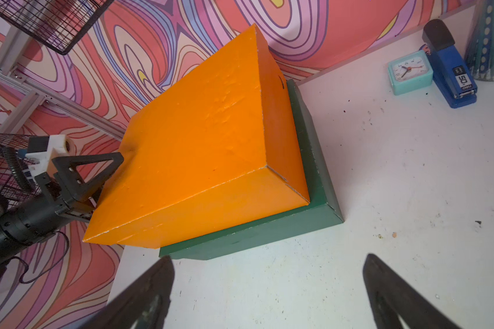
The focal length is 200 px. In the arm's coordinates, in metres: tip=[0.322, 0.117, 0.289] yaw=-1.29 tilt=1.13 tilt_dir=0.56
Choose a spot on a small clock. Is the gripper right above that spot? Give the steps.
Small clock: at (409, 72)
Where the gripper would land: (361, 287)
Gap right in the picture: about 0.170 m
Gap up in the picture: about 0.327 m
Picture right, in the arm's axes = (cos(yaw), sin(yaw)) = (cos(-1.29), sin(-1.29)) = (0.277, -0.961)
Picture up, in the arm's axes = (-sin(yaw), cos(yaw)) = (0.961, 0.277)
Move = gap right * picture right + gap up * picture up = 0.170 * (0.277, -0.961) + 0.327 * (0.961, 0.277) = (0.361, -0.073) m
New position = tip + move = (0.322, 0.117) + (0.361, -0.073) = (0.683, 0.044) m
Length of the move = sqrt(0.361^2 + (-0.073)^2) = 0.368 m
Lined up (within 0.02 m)? 0.368 >= 0.02, so no
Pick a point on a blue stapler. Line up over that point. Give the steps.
Blue stapler: at (450, 67)
Where the gripper would land: (361, 287)
Gap right in the picture: about 0.216 m
Gap up in the picture: about 0.288 m
Picture right, in the arm's axes = (cos(yaw), sin(yaw)) = (cos(-1.29), sin(-1.29)) = (0.277, -0.961)
Picture up, in the arm's axes = (-sin(yaw), cos(yaw)) = (0.961, 0.277)
Move = gap right * picture right + gap up * picture up = 0.216 * (0.277, -0.961) + 0.288 * (0.961, 0.277) = (0.337, -0.128) m
New position = tip + move = (0.322, 0.117) + (0.337, -0.128) = (0.659, -0.011) m
Length of the move = sqrt(0.337^2 + (-0.128)^2) = 0.360 m
Lined up already (within 0.02 m)? 0.360 >= 0.02, so no
